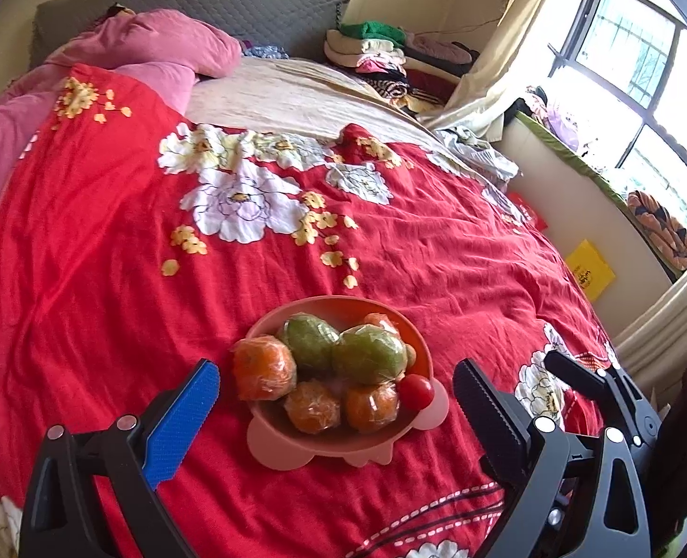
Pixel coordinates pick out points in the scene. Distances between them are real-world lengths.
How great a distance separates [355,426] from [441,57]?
6.727 feet

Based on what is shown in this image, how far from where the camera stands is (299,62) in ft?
4.221

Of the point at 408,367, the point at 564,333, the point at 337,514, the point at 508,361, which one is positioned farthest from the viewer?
the point at 564,333

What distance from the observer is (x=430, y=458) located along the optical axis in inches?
7.72

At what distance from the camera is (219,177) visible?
1.143 ft

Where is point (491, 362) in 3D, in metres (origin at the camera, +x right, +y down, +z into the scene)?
(0.152, 0.084, 0.262)

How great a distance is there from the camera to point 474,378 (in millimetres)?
94

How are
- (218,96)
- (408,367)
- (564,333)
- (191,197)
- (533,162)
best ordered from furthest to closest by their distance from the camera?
(533,162) > (218,96) > (564,333) > (191,197) > (408,367)

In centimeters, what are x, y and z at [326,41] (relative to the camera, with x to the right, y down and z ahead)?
(-9.7, -157.4, 145.6)

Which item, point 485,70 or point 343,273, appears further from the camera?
point 485,70

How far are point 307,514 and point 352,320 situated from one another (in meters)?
0.166

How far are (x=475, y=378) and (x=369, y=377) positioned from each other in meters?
0.106

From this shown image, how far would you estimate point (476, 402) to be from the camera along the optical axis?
0.089 metres

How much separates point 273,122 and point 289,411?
57.9 centimetres

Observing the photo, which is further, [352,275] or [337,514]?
[352,275]

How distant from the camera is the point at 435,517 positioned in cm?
16.3

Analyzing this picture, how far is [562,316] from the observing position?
0.381 m

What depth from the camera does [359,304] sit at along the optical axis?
26.1 cm

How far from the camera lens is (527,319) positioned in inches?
13.05

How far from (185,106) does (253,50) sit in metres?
1.199

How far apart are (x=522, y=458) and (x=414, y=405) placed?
0.149 metres

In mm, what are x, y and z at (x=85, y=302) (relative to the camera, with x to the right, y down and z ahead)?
(-226, 20, 180)

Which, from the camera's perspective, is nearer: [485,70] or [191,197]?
[191,197]
